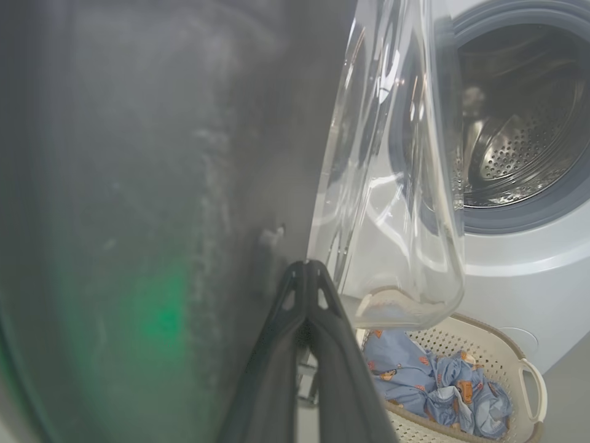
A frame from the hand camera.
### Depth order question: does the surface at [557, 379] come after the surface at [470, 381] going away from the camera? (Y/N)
Y

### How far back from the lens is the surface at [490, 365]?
52.9 cm

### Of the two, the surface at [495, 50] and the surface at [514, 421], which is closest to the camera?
the surface at [495, 50]

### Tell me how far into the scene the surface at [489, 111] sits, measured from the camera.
41.8 cm

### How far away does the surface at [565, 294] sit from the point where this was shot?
47.5 cm

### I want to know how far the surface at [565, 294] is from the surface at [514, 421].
22.2 cm

